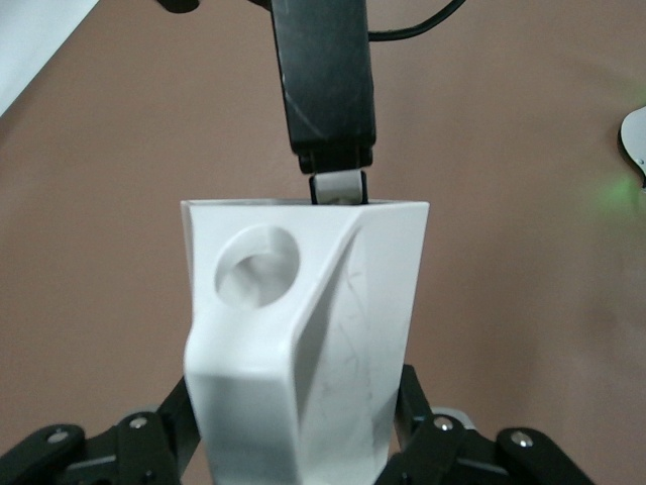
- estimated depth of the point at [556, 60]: 73.4 centimetres
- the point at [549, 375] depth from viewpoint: 54.1 centimetres
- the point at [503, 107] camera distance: 68.3 centimetres
